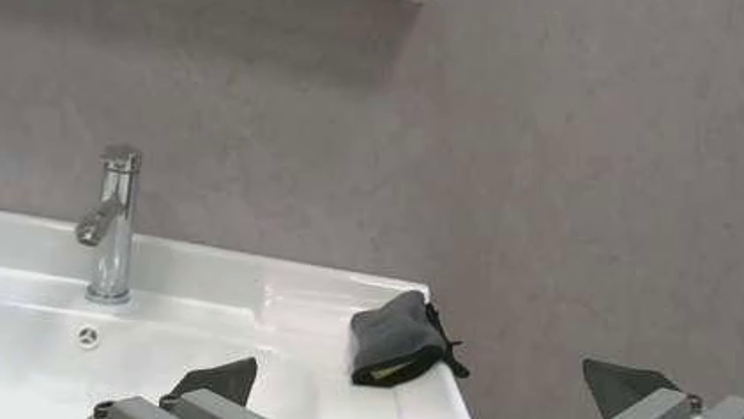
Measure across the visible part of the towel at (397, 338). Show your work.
Actual span ≈ 10.9 cm
Opposite edges: (350, 345), (445, 332)
Span in pixels = √((445 − 350)² + (345 − 332)²) = 96 px
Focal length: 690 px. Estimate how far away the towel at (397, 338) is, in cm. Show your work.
Depth = focal length × actual span / span in pixels = 690 × 10.9 / 96 = 78.3 cm
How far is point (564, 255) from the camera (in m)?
0.951
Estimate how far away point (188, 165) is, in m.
0.878
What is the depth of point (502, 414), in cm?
99.4
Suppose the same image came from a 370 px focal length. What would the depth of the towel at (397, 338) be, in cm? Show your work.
Depth = focal length × actual span / span in pixels = 370 × 10.9 / 96 = 42.0 cm
